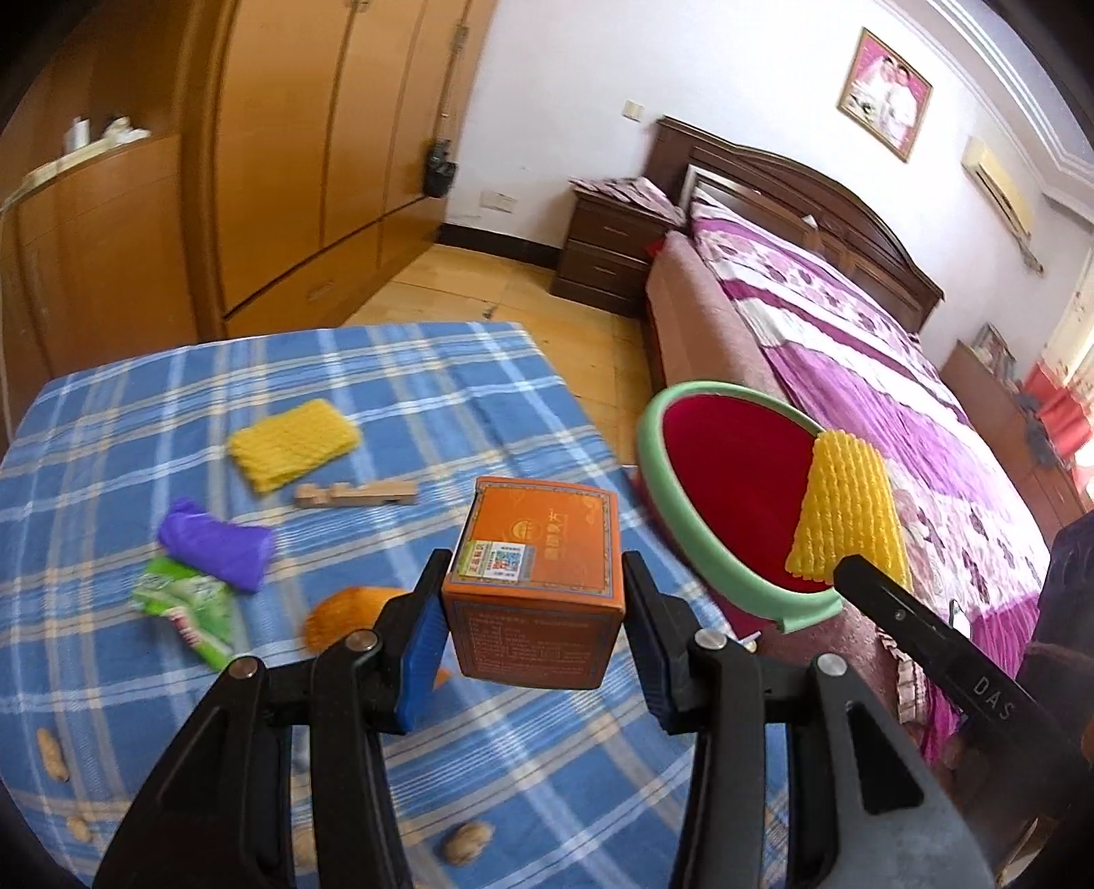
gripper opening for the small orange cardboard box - 0.04m
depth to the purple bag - 0.17m
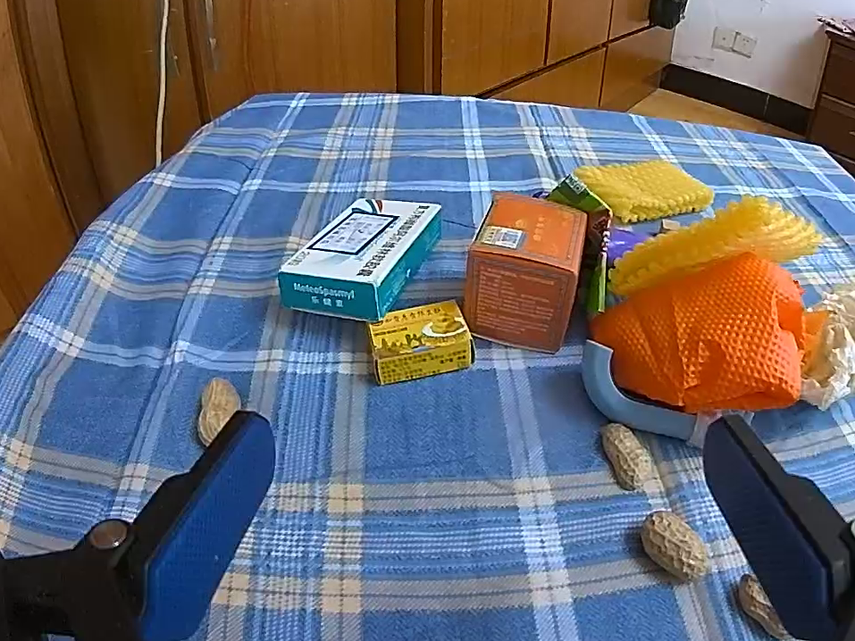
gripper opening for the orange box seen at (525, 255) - 0.04m
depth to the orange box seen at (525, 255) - 0.21m
